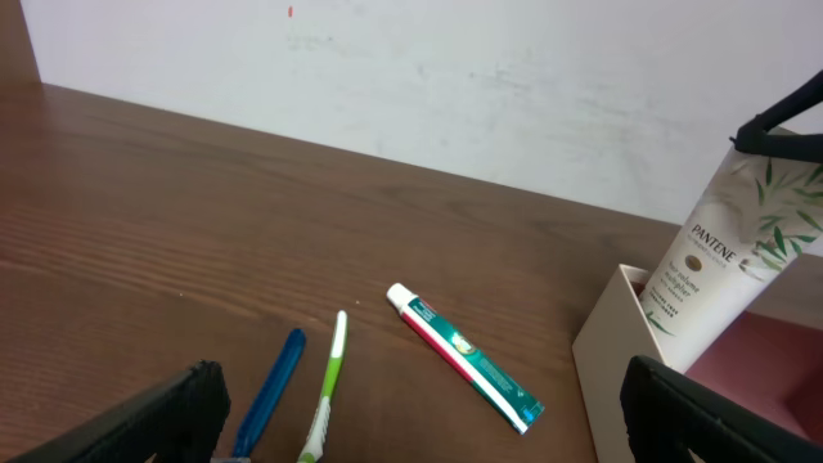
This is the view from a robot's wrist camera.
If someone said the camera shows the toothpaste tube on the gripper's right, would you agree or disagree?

Agree.

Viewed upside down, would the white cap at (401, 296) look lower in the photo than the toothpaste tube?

Yes.

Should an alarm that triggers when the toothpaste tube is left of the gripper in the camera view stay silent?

Yes.

